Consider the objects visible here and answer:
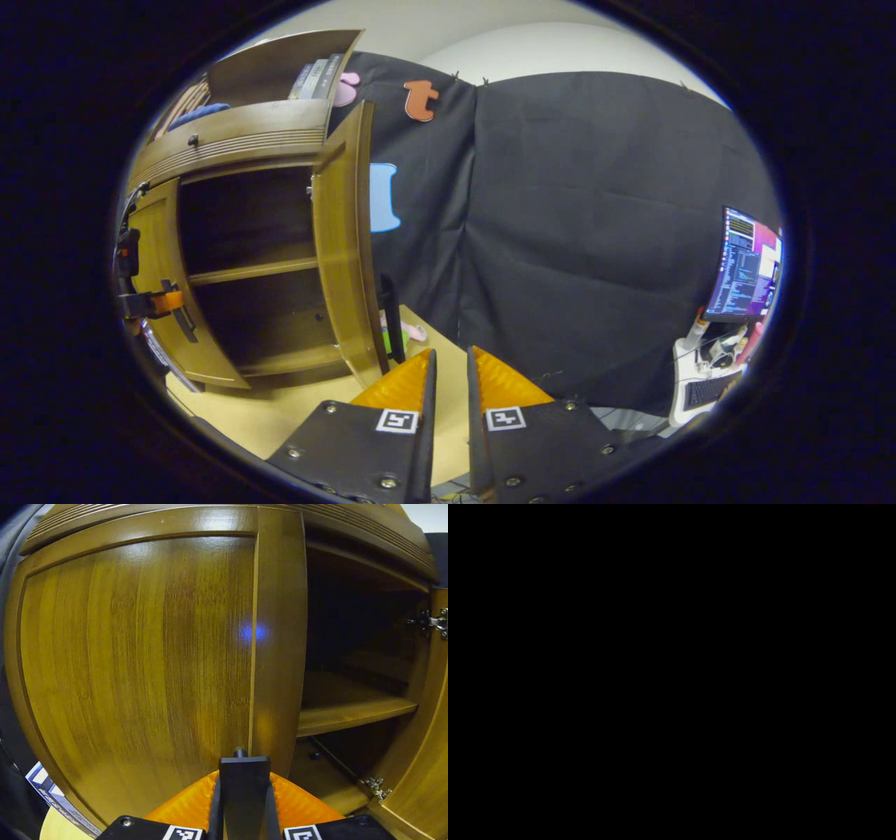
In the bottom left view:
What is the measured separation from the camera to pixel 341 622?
40.9cm

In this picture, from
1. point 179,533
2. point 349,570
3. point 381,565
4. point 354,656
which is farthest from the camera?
point 354,656

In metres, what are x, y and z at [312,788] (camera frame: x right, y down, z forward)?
(0.189, 0.294, 0.360)

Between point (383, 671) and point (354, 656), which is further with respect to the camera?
point (354, 656)

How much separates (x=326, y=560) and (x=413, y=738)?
33.2 cm

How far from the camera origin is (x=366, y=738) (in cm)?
34.1

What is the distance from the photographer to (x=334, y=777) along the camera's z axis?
0.386 m

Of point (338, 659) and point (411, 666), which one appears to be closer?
point (411, 666)

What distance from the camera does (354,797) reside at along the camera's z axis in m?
0.307

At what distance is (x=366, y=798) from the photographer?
291mm

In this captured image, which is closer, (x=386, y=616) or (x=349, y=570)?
(x=349, y=570)

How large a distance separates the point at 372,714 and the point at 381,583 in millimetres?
215

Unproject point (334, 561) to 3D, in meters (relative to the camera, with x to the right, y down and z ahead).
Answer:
(0.118, -0.141, 0.175)

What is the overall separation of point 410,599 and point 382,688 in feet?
0.620

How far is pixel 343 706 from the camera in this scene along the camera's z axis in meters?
0.238

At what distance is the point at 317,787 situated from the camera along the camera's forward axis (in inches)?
14.21

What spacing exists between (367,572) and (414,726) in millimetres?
278

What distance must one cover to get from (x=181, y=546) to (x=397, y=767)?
1.523 feet

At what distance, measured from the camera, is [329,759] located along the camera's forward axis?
0.456 metres

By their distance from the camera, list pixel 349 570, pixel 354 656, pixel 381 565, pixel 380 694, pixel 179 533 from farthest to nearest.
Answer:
1. pixel 354 656
2. pixel 380 694
3. pixel 349 570
4. pixel 381 565
5. pixel 179 533

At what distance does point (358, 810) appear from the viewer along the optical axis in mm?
280

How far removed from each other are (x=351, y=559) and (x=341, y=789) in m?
0.491

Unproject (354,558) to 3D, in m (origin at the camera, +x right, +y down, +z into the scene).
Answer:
(0.130, -0.137, 0.153)
